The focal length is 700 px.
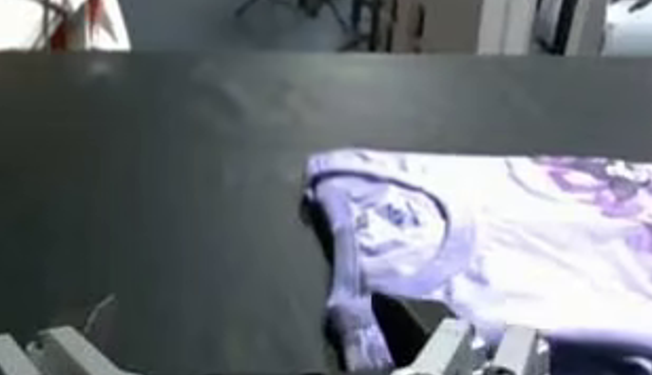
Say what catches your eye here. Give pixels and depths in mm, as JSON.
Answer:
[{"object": "T-shirt", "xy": [598, 251], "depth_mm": 395}]

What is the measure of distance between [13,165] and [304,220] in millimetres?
218

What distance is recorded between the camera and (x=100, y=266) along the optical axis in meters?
0.393

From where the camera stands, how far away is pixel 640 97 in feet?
2.191

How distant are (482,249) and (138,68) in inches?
15.82

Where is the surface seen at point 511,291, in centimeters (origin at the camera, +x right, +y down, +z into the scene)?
(8.7, 4.9, 35.2)

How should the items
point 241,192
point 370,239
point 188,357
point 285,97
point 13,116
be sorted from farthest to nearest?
point 285,97 → point 13,116 → point 241,192 → point 370,239 → point 188,357

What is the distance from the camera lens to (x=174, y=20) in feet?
10.759

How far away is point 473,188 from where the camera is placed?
442mm

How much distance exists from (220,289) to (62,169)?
177mm

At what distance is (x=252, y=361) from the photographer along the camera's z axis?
0.343 m

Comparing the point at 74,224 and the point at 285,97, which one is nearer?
the point at 74,224

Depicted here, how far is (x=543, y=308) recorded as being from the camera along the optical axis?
1.126 ft

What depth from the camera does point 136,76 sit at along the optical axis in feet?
2.082

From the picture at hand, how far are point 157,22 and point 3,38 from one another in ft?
8.696

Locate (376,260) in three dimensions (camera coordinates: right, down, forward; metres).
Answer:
(0.025, 0.038, 0.381)

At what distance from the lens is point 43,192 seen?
1.487 feet

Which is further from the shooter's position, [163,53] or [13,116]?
[163,53]
